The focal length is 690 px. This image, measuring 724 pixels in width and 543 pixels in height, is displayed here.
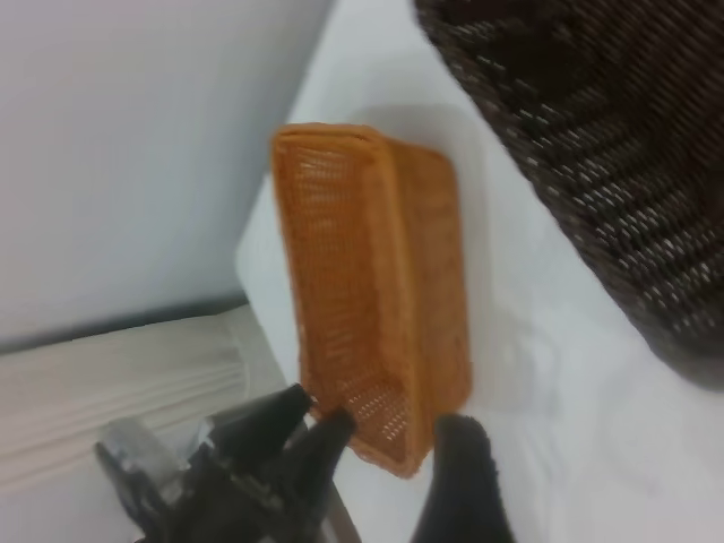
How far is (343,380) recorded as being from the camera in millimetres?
706

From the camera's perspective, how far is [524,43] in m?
0.385

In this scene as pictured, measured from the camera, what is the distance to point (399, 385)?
2.274ft

